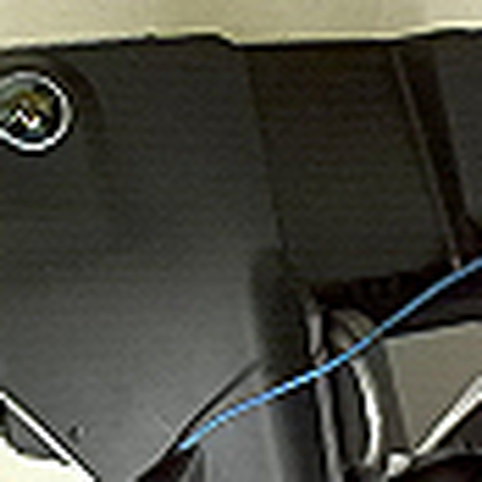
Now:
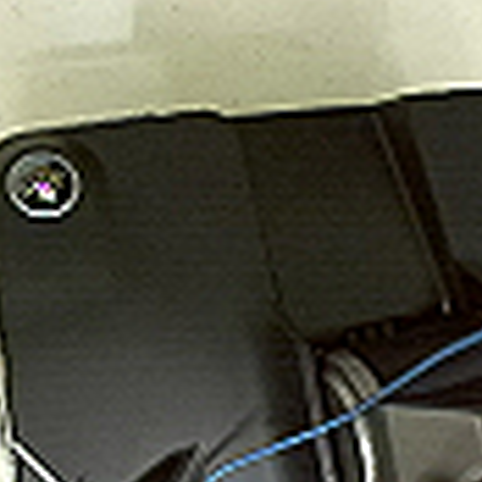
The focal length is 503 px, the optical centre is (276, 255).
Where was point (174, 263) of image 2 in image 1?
[172, 204]
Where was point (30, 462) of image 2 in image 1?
[16, 410]
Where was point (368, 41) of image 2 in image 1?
out of view
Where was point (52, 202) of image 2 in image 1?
[37, 131]
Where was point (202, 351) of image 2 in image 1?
[200, 301]
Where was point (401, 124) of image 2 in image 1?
[422, 63]
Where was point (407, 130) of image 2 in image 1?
[428, 69]
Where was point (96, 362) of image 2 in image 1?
[87, 308]
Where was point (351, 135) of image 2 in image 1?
[368, 72]
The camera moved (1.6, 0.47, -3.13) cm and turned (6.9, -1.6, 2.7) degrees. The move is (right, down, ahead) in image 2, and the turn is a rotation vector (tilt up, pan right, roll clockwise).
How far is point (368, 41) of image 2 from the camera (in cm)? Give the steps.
Match in image 1: out of view, so can't triangulate
Depth: about 85.9 cm
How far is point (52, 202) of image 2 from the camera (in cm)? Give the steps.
Match in image 1: (37, 131)
Lens distortion: small
Corrected for the turn = (37, 131) rotated by (-6.9, 1.6, -2.7) degrees = (55, 205)
Shift in x = 55 - 52 = 3 px, too small to triangulate
Depth: about 40.1 cm
